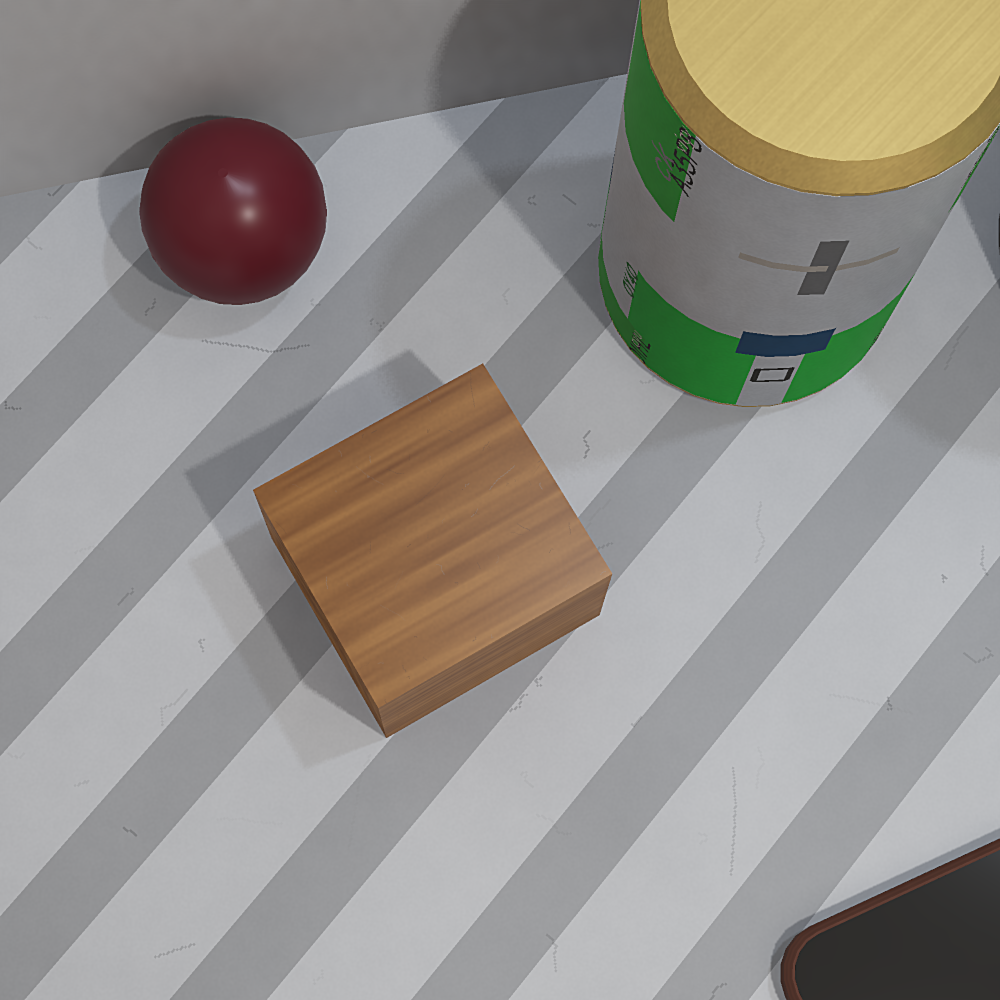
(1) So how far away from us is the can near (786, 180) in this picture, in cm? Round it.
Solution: 33 centimetres
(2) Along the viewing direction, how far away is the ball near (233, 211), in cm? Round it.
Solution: 41 centimetres
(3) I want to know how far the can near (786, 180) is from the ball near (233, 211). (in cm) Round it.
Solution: 13 centimetres
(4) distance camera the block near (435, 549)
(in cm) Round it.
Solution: 39 centimetres
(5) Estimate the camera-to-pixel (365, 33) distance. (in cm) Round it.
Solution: 42 centimetres
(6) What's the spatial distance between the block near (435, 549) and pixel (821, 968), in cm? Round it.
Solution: 11 centimetres
